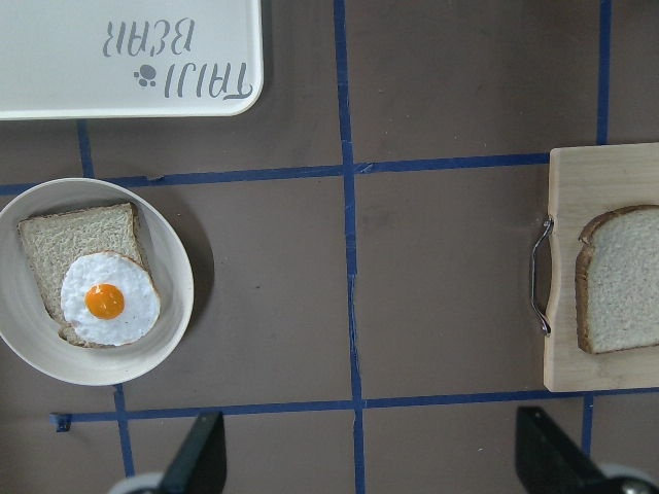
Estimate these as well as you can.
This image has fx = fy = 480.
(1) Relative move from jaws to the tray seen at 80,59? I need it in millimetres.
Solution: 241 left, then 203 up, then 291 forward
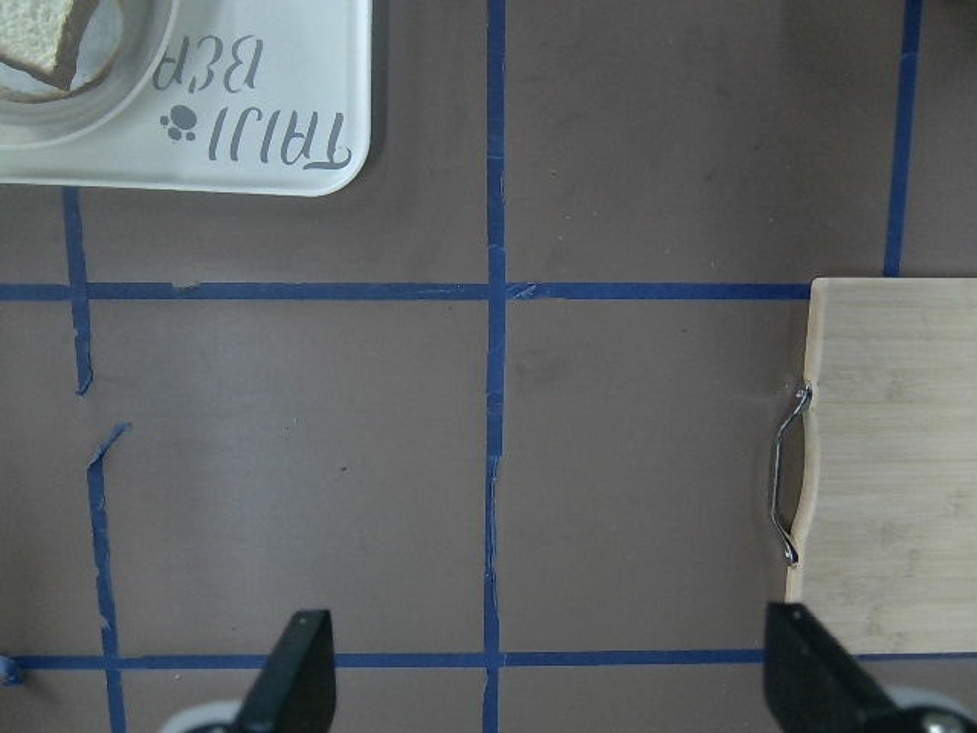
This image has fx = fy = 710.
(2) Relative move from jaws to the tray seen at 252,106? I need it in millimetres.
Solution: 148 left, then 182 up, then 256 forward
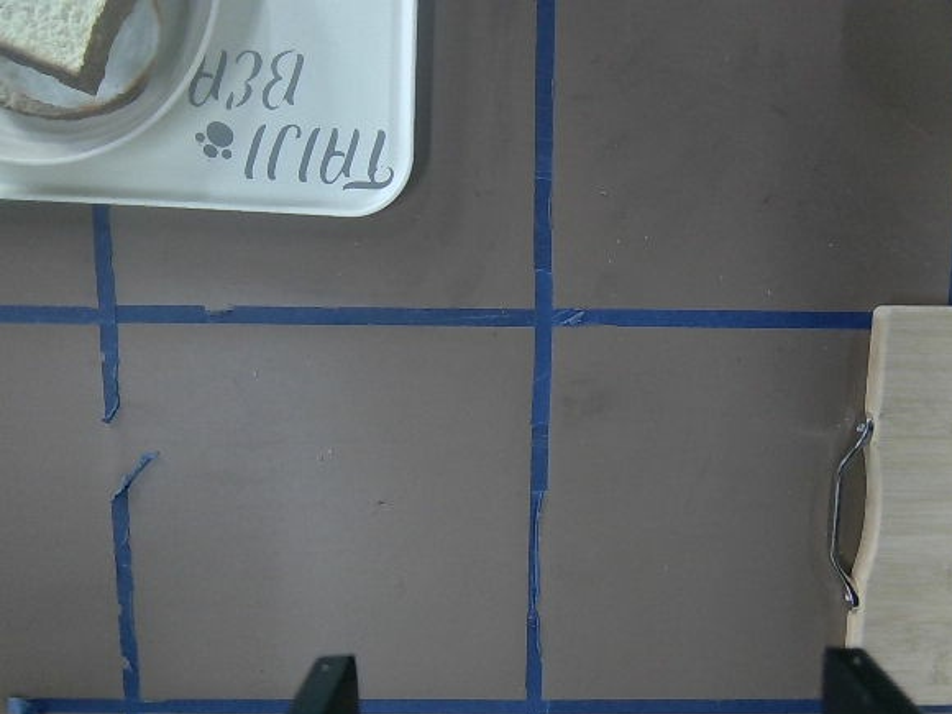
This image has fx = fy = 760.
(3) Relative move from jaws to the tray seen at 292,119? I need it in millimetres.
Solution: 141 left, then 184 up, then 271 forward
